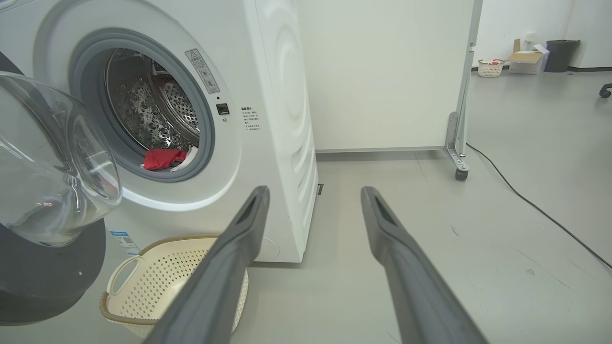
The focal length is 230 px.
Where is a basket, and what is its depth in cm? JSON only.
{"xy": [132, 306], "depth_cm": 53.4}
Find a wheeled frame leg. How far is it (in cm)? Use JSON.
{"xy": [453, 118], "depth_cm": 96.2}
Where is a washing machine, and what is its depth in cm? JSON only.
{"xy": [181, 69], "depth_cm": 42.2}
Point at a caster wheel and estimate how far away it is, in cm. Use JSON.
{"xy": [460, 173], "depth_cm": 92.0}
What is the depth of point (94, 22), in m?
0.391
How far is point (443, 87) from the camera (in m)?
0.902
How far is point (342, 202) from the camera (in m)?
0.914
